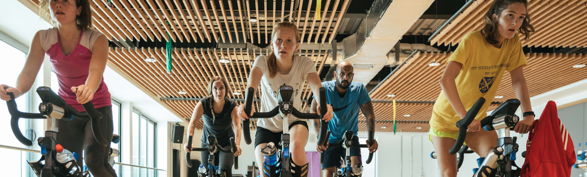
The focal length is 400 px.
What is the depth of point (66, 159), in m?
1.751
